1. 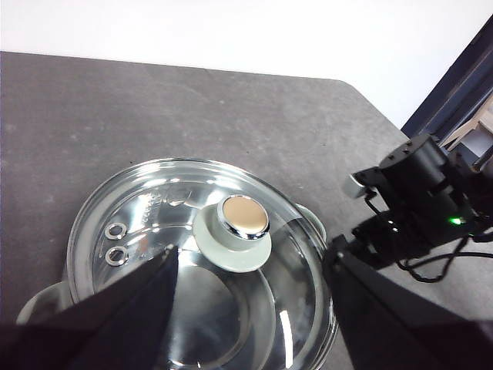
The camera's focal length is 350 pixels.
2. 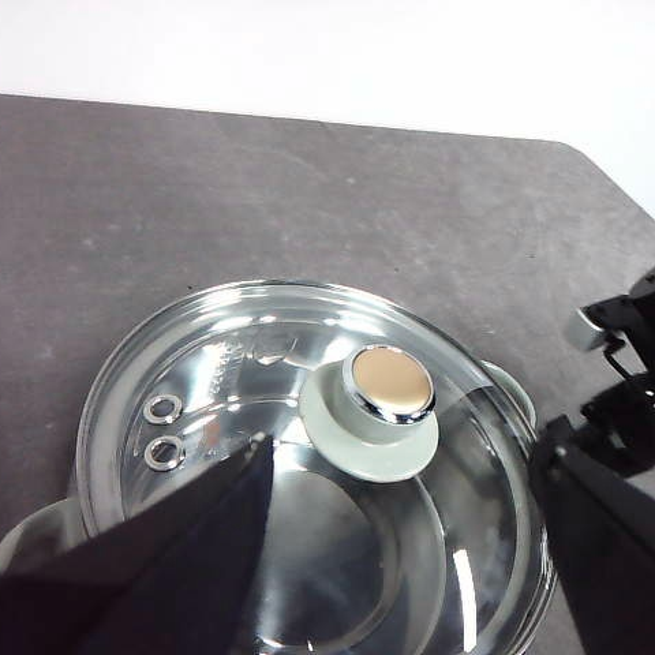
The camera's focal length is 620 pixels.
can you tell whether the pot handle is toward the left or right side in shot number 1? Left.
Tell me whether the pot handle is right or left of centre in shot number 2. Left.
